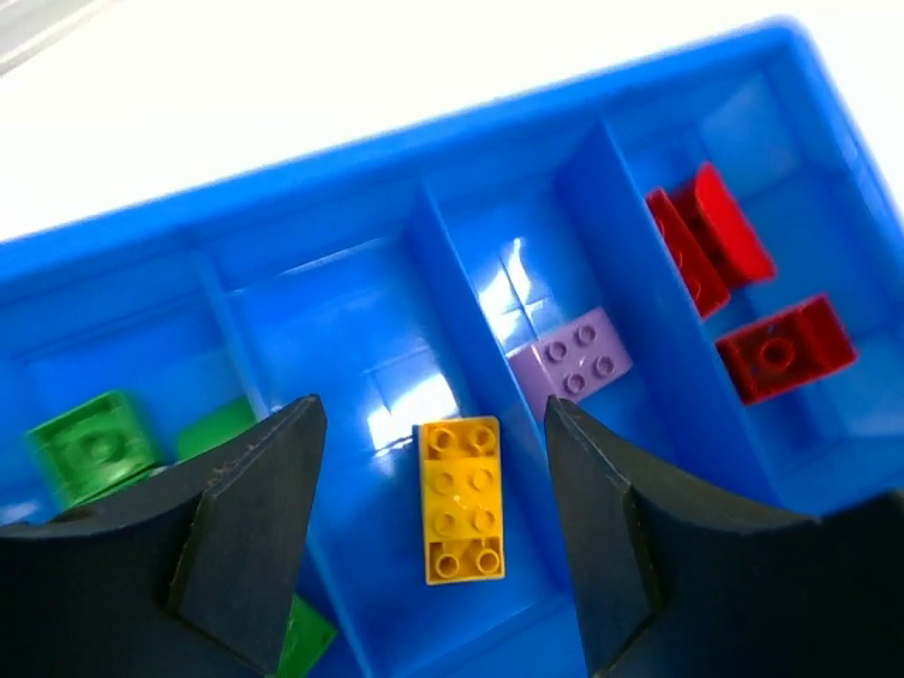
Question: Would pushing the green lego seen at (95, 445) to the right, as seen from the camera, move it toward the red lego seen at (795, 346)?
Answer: yes

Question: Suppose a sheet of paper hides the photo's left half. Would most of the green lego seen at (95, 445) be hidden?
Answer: yes

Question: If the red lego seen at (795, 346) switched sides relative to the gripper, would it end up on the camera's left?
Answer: yes

